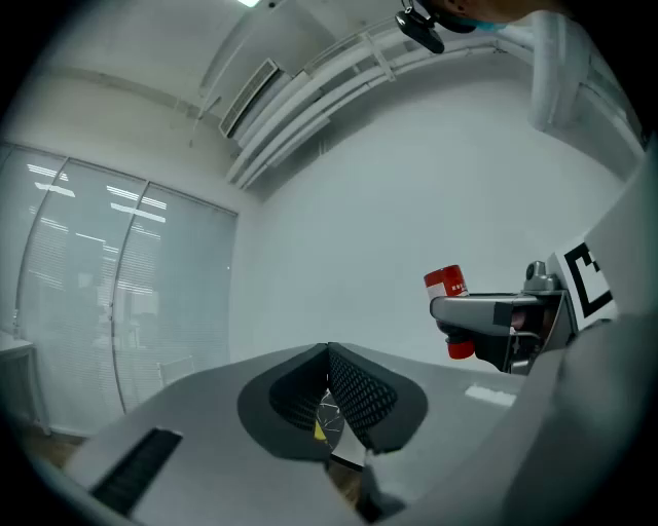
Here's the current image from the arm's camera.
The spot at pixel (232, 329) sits 54.4 inches from the camera.
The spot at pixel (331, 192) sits 45.1 inches from the camera.
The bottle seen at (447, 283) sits 5.6 inches from the camera.
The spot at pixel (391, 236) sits 31.7 inches from the camera.
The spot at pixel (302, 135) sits 46.3 inches from the camera.
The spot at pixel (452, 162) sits 24.7 inches from the camera.
